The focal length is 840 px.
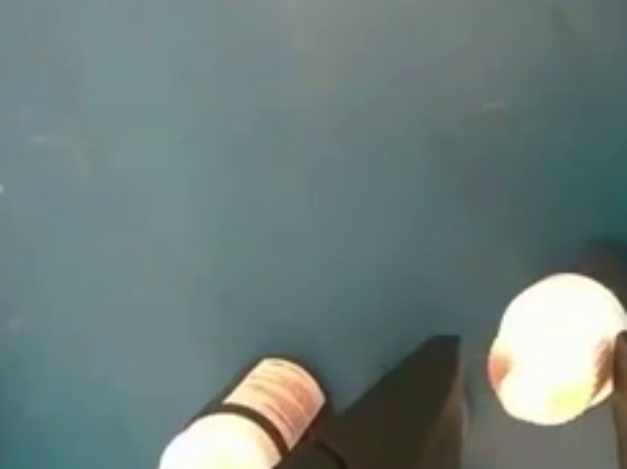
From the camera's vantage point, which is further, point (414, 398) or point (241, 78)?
point (241, 78)

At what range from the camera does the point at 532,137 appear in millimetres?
136

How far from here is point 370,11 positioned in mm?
141

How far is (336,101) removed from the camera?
0.146 m

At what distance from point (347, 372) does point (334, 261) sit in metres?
0.021

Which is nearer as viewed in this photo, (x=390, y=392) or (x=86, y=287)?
(x=390, y=392)

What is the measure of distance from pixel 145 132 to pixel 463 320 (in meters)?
0.066

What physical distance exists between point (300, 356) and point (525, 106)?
6.1 cm

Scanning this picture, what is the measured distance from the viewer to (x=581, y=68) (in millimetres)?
131

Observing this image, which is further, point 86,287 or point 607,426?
point 86,287

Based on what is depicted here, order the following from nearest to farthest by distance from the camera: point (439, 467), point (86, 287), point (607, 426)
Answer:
point (439, 467)
point (607, 426)
point (86, 287)

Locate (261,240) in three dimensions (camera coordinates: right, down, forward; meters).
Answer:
(-0.009, 0.001, 0.155)

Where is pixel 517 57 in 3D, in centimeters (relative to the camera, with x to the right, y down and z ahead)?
(3.4, -2.9, 13.4)

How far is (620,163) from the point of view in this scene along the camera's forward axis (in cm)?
13.2

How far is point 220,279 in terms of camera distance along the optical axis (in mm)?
160

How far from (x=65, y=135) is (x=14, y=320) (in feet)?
0.128

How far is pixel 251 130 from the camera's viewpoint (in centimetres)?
15.2

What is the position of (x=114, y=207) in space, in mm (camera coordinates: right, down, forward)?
(-36, -5, 164)

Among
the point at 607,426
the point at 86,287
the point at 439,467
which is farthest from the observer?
the point at 86,287

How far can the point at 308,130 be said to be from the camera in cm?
14.8

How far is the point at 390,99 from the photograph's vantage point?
0.143 m
